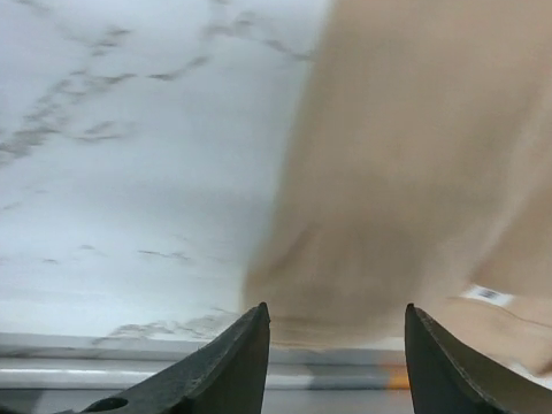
### Is the cloth seen at <498, 137> positioned to the left or right of the gripper in this frame?
Right.

### Distance from the jaw tips to the cloth seen at <498, 137> along the approach axis?
About 6.0 cm.

